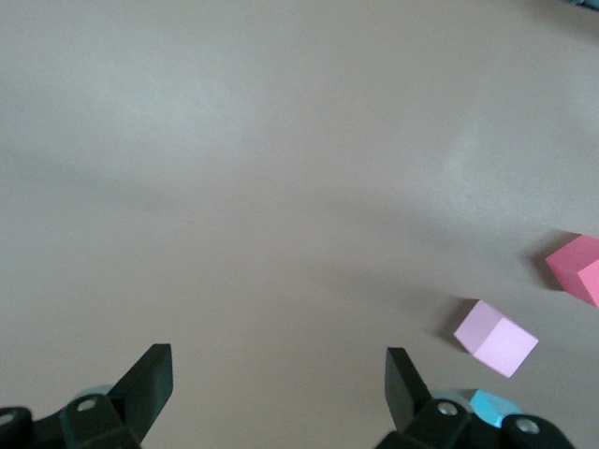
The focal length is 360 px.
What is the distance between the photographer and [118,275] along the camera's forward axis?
49.3 centimetres

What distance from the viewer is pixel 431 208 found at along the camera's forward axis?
481mm

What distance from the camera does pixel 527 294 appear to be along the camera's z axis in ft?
1.656

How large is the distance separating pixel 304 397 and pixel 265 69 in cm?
45.4

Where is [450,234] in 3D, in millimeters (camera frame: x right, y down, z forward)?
(200, 8, 488)

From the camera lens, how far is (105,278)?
493 mm

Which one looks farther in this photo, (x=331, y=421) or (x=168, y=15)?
(x=331, y=421)

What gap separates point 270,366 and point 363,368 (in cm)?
13.5

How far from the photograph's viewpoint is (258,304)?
0.503 m

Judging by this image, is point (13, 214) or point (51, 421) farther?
point (13, 214)

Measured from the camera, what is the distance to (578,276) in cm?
44.2

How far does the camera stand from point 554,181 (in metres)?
0.476

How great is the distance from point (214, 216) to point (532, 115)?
430 millimetres

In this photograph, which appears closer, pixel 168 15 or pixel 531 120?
pixel 168 15

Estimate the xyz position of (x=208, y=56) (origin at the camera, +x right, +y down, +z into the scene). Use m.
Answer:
(-0.116, -0.211, 0.443)

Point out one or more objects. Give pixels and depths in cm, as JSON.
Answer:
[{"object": "red block", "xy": [575, 267], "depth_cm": 45.0}, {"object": "pink block", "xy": [496, 337], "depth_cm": 45.1}]

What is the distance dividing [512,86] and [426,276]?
0.267 metres

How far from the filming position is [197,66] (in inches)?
17.51
